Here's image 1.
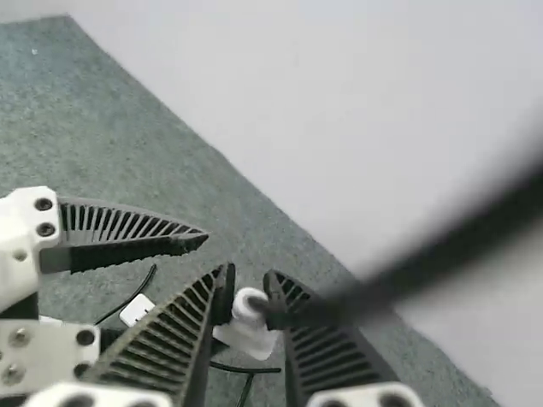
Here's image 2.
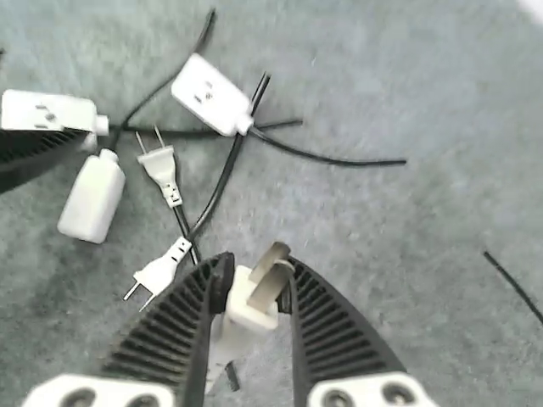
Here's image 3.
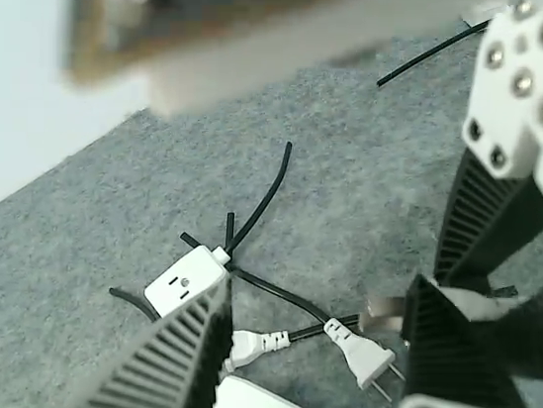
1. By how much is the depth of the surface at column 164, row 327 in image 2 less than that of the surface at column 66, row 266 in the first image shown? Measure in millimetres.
63 mm.
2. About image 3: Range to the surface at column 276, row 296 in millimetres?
Approximately 285 mm.
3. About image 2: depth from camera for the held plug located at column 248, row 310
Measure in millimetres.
Approximately 108 mm.
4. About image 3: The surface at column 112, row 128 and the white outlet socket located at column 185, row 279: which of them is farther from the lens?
The surface at column 112, row 128.
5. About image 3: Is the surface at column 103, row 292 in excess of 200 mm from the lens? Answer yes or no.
Yes.
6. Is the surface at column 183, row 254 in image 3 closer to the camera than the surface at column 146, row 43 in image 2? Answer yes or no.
No.
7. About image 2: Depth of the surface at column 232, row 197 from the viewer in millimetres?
Approximately 268 mm.
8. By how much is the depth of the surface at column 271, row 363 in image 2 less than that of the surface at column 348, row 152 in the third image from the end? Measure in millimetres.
223 mm.
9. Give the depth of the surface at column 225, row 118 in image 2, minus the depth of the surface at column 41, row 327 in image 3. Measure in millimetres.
-78 mm.
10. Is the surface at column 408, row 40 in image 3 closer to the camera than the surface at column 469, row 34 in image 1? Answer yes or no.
No.
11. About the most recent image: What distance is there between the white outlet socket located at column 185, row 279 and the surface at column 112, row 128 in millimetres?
Approximately 262 mm.
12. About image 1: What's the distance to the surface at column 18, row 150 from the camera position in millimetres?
Approximately 476 mm.
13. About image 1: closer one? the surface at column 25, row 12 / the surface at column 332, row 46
The surface at column 332, row 46.
